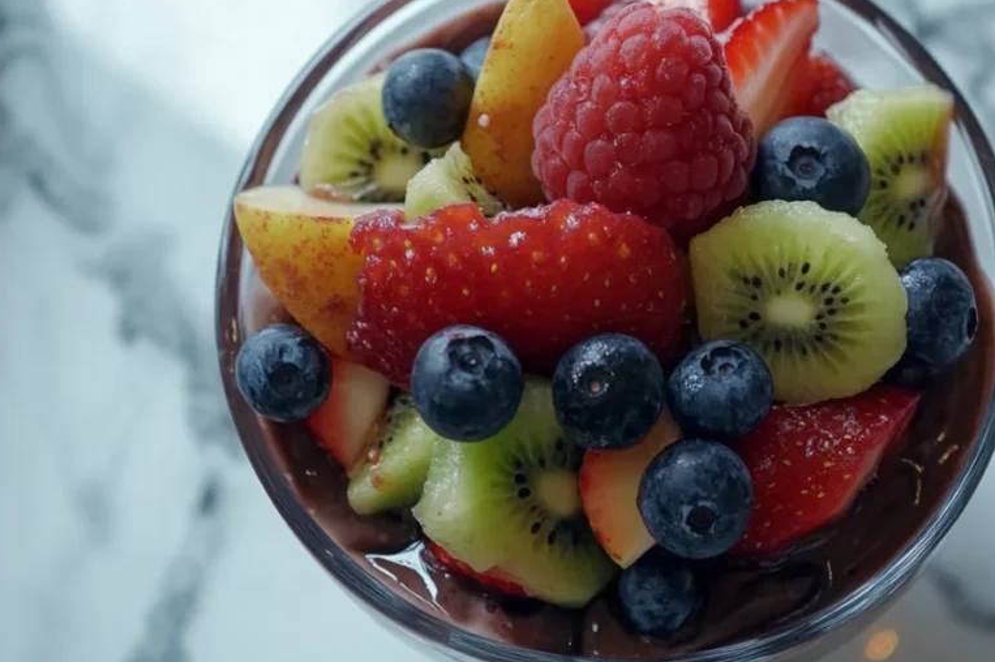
Let me know the depth of the kiwi slice near 518,504. Measure in mm. No need to be exact. Leave out the unit.
Answer: 272
Report the depth value at point 899,168. Measure in mm. No need to be exact. Leave out the unit.
Answer: 292
Estimate the camera's range to the red strawberry near 514,280. Measure in mm. No need to be exact. Leave out the unit.
Answer: 263
If I'm looking through this camera, how far away is the fruit pile near 613,283, in mm? No need to be exact. Leave out the unit.
Answer: 262
Looking at this photo, is the glass bowl near 865,61 or the halved strawberry near 816,461 farther from where the picture was taken?
Answer: glass bowl
Which has the larger distance to the camera, point 202,171 or the apple slice near 519,85?
Answer: point 202,171
